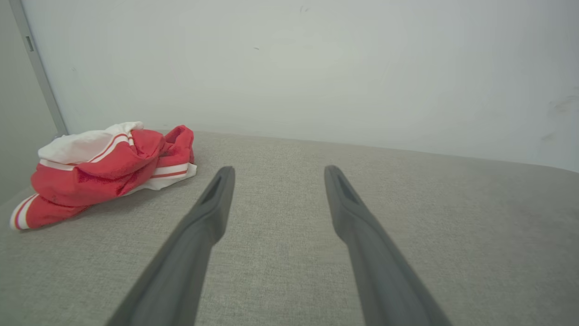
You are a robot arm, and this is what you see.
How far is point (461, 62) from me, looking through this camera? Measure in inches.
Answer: 21.4 inches
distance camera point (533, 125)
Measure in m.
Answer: 0.613 meters
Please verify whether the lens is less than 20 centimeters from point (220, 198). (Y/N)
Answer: Y
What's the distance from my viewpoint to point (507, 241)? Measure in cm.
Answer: 26.9 centimeters
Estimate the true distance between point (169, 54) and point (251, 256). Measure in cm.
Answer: 57.3 centimeters
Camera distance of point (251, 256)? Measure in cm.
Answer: 23.0 centimeters
